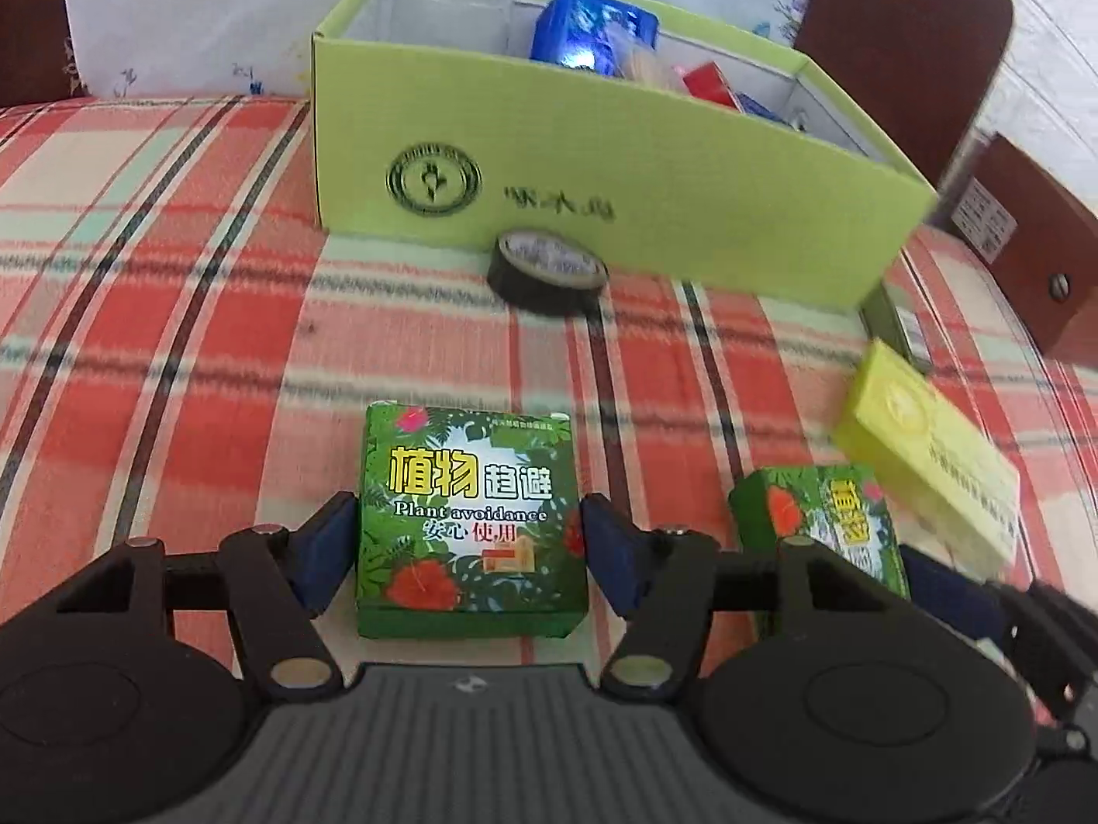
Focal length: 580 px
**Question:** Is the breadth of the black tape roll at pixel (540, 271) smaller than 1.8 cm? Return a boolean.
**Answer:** False

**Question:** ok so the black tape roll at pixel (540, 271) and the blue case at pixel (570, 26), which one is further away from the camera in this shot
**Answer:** The blue case is deeper.

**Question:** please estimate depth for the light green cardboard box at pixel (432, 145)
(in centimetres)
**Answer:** Roughly 19.9 cm.

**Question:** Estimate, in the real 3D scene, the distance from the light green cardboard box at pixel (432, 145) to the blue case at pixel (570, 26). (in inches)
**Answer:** Close to 4.6 in.

